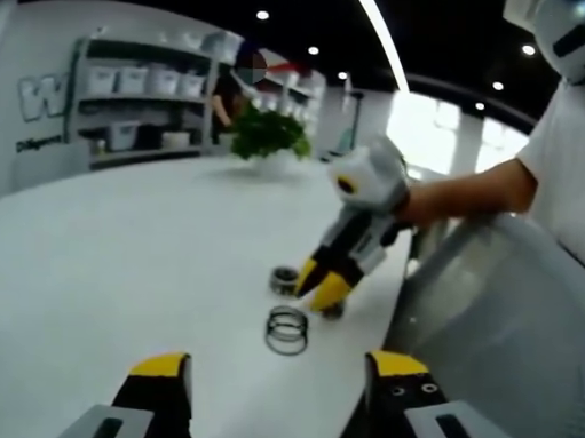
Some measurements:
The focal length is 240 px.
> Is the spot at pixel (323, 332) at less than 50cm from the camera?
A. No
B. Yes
B
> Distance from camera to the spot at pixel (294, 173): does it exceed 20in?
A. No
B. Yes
B
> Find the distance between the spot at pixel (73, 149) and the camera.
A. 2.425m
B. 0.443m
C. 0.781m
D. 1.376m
C
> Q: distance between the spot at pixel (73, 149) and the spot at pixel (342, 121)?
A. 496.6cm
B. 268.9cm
A
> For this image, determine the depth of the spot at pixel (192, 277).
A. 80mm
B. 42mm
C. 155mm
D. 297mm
D
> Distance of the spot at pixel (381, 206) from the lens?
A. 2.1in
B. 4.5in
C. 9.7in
C
